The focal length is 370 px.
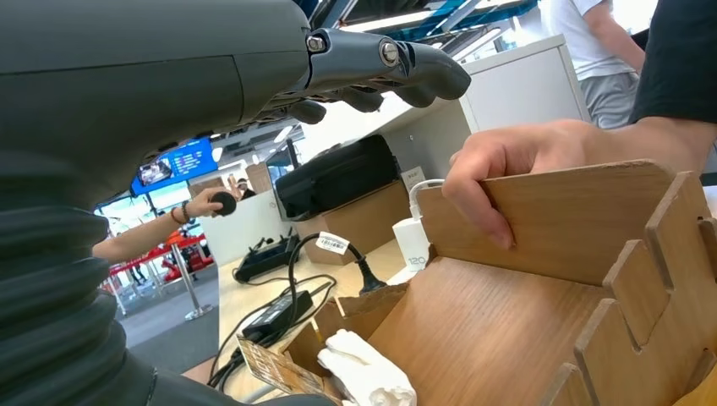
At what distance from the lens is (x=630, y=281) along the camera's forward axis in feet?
0.392

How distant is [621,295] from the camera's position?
4.63 inches

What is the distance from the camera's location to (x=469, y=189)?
0.222 meters

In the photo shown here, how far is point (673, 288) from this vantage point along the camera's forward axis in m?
0.127

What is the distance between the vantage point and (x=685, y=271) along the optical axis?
12.9 centimetres

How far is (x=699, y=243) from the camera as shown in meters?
0.133

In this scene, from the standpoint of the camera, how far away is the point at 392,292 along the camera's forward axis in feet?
1.013
